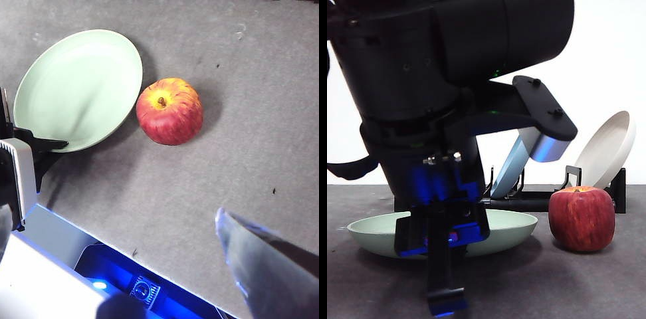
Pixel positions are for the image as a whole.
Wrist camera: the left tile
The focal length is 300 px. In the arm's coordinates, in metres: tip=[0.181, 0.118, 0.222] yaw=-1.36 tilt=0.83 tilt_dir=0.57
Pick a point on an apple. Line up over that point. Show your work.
Apple: pixel (170, 110)
Going straight down, the gripper lands at: (188, 256)
Error right in the image ≈ 0.004 m
Error up in the image ≈ 0.138 m
Image right, in the arm's axes = (cos(yaw), sin(yaw)) = (cos(-1.36), sin(-1.36)) = (0.209, -0.978)
Image up, in the arm's axes = (-sin(yaw), cos(yaw)) = (0.978, 0.209)
Move = error right × image right + error up × image up = 0.004 × (0.209, -0.978) + 0.138 × (0.978, 0.209) = (0.136, 0.025) m
Goal = tip + move = (0.181, 0.118) + (0.136, 0.025) = (0.317, 0.143) m
Length of the move = √(0.136² + 0.025²) = 0.138 m
Lined up before the move (within 0.02 m)? 0.138 ≥ 0.02, so no
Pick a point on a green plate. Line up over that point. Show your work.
Green plate: pixel (81, 87)
Going straight down, the gripper lands at: (188, 256)
Error right in the image ≈ -0.138 m
Error up in the image ≈ 0.244 m
Image right, in the arm's axes = (cos(yaw), sin(yaw)) = (cos(-1.36), sin(-1.36)) = (0.209, -0.978)
Image up, in the arm's axes = (-sin(yaw), cos(yaw)) = (0.978, 0.209)
Move = error right × image right + error up × image up = -0.138 × (0.209, -0.978) + 0.244 × (0.978, 0.209) = (0.210, 0.186) m
Goal = tip + move = (0.181, 0.118) + (0.210, 0.186) = (0.391, 0.304) m
Length of the move = √(0.210² + 0.186²) = 0.281 m
Lined up before the move (within 0.02 m)? 0.281 ≥ 0.02, so no
